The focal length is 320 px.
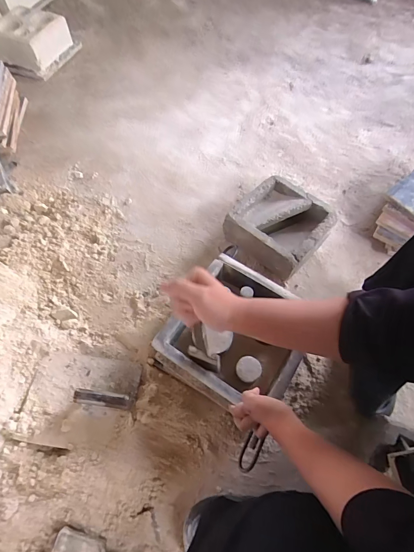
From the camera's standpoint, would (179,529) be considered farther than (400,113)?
No

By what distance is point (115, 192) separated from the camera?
0.88 metres

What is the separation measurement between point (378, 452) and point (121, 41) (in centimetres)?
147.9

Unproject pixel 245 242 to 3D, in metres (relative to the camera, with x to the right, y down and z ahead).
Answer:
(0.090, -0.079, 0.751)

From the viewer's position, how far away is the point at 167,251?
813 mm

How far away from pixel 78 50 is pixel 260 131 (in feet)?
2.42

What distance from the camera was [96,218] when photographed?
848mm

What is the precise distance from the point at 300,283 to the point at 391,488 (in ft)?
1.72

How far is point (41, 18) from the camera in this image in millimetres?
1050

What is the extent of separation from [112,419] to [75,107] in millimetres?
939

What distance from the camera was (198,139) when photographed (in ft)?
3.15

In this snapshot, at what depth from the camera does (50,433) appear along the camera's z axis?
22.84 inches

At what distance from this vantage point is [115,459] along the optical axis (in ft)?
1.82

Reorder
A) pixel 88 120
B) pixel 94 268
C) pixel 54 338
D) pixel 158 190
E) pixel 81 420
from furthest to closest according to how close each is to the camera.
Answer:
pixel 88 120 → pixel 158 190 → pixel 94 268 → pixel 54 338 → pixel 81 420

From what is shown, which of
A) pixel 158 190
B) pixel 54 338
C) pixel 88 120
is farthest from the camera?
pixel 88 120

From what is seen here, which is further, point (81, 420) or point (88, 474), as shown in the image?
point (81, 420)

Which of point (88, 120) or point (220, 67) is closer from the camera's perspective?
point (88, 120)

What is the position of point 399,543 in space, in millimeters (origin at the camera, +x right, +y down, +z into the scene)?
(146, 203, 241)

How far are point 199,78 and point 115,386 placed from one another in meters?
1.04

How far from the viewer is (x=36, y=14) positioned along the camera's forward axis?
103.6 centimetres

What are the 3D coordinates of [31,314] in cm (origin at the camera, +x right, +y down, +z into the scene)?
(-38.3, 8.5, 69.4)

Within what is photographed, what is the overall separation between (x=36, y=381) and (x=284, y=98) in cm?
113.3

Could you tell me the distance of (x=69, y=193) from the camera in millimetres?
885
